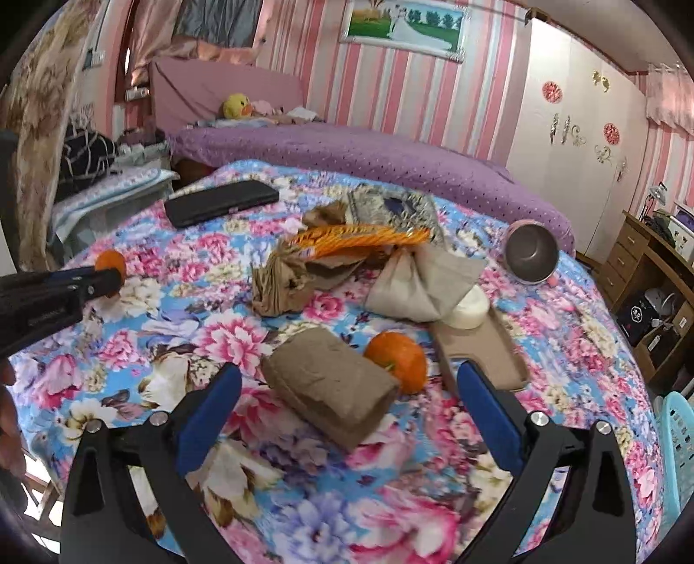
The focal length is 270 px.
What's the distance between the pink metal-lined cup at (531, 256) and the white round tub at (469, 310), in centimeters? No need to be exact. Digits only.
19
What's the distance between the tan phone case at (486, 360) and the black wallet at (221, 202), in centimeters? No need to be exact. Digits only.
33
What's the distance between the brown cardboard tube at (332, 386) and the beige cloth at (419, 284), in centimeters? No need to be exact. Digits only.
12
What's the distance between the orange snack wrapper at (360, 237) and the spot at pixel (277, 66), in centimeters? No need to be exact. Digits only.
290
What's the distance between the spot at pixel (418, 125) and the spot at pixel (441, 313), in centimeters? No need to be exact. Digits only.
286
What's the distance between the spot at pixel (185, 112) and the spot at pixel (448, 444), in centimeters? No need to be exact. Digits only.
190
